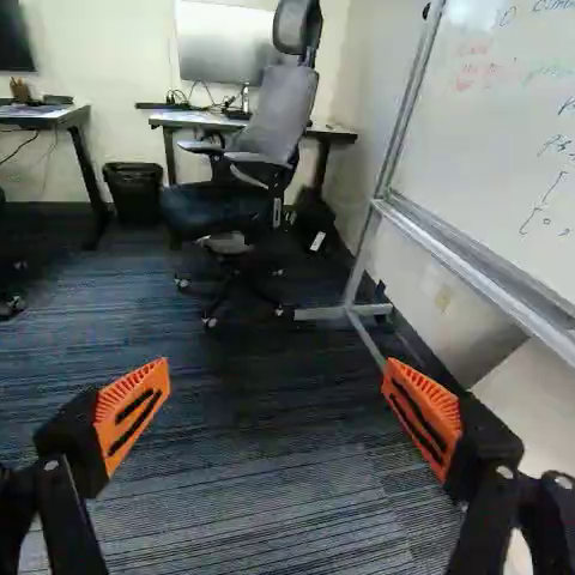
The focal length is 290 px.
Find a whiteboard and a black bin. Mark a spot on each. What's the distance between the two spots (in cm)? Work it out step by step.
Whiteboard: pixel (520, 155), depth: about 60.0 cm
Black bin: pixel (132, 180), depth: about 200.8 cm
Difference in the image plane: about 160.3 cm
Depth difference = 200.8 - 60.0 = 140.8 cm
Total distance = sqrt(difference in the image plane^2 + depth difference^2) = sqrt(160.3^2 + 140.8^2) = 213.4 cm
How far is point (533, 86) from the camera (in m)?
0.557
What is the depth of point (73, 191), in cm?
221.1
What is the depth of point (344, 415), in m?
1.137
